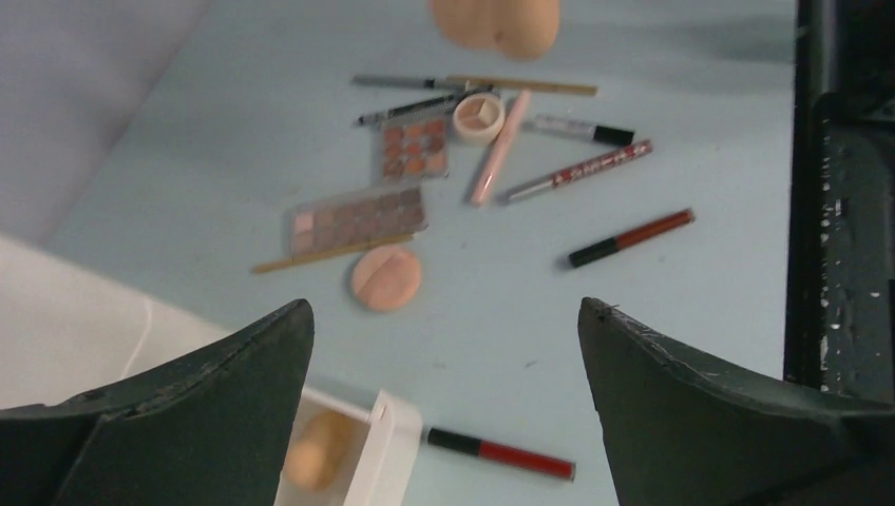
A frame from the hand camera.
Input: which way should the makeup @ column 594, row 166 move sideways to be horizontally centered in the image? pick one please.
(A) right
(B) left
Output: (B) left
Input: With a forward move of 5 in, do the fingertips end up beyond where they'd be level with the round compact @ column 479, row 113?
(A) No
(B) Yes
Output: (A) No
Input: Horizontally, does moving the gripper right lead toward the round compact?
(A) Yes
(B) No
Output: (A) Yes
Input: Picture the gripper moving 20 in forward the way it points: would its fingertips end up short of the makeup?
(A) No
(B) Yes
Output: (A) No
